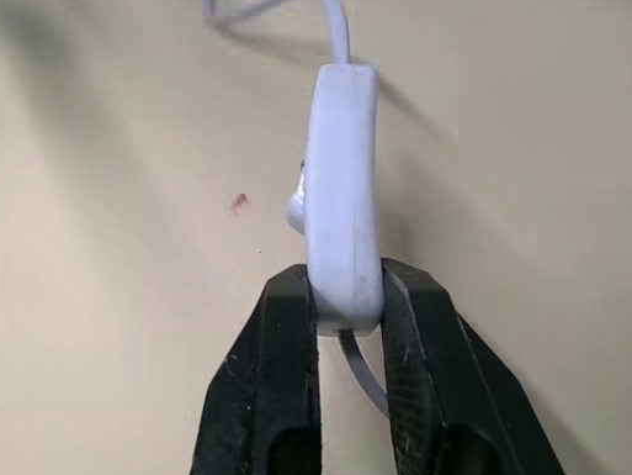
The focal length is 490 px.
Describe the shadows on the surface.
soft and blurry
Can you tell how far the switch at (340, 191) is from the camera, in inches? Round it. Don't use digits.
Four inches
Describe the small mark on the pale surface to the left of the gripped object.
a small reddish-brown spot
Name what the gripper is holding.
a white inline cord switch
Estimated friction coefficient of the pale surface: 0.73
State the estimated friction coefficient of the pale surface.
0.73
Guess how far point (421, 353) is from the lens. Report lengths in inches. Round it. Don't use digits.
Three inches
